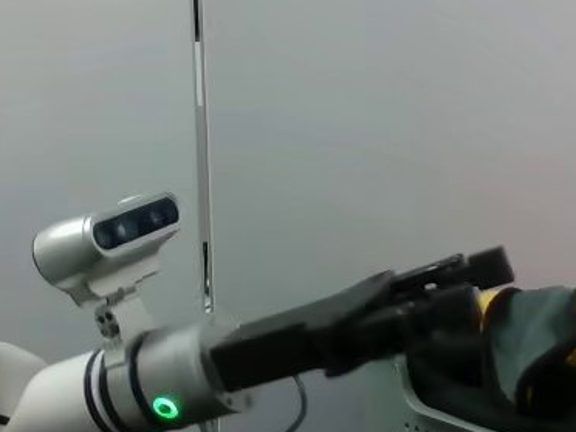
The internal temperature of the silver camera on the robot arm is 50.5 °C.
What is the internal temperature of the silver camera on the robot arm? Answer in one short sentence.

The camera's internal temperature is 50.5 °C.

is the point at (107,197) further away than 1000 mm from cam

no

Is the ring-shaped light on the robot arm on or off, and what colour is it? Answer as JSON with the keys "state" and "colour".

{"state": "on", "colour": "green"}

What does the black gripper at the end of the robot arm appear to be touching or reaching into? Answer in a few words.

dark, grey-green and yellow fabric-like material

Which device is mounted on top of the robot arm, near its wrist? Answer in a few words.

a silver camera

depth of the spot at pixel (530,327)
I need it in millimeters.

538 mm

